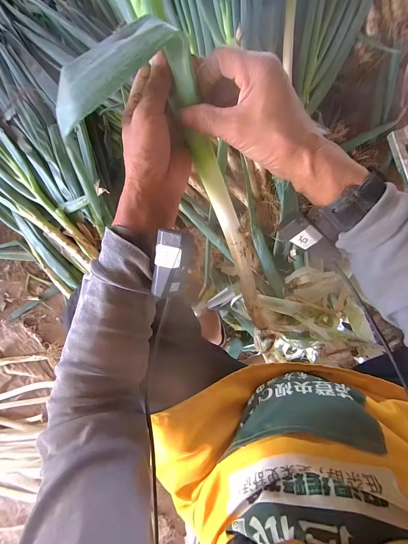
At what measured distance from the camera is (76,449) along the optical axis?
0.203m

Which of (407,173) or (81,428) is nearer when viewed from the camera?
(81,428)

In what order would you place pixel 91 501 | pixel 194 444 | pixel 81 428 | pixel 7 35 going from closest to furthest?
pixel 91 501 → pixel 81 428 → pixel 194 444 → pixel 7 35

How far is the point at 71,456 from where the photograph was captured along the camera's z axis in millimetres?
198

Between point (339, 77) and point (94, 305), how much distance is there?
99.4 centimetres

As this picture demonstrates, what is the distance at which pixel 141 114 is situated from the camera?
0.231 m

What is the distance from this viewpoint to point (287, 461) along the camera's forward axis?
11.15 inches

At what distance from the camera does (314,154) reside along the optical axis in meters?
0.208

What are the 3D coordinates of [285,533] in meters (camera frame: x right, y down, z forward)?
(0.086, 0.276, 0.252)

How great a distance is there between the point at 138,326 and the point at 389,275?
26.0 centimetres

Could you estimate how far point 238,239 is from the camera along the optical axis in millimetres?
340

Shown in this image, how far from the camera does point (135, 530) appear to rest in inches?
7.06

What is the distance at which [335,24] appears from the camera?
67.0 cm

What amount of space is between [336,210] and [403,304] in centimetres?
11.7

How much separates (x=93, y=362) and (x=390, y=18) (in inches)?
45.49

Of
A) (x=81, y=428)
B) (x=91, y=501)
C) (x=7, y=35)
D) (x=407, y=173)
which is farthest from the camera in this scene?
(x=7, y=35)

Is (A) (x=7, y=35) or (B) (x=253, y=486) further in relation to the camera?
(A) (x=7, y=35)

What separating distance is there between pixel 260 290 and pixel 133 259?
445 millimetres

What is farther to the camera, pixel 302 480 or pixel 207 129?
pixel 302 480

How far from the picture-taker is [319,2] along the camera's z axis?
648 mm

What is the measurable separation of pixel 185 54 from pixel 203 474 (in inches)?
20.13

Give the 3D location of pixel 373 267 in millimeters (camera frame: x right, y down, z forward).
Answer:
(171, -5, 242)

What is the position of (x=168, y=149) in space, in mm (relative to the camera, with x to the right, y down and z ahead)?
(-36, -127, 248)
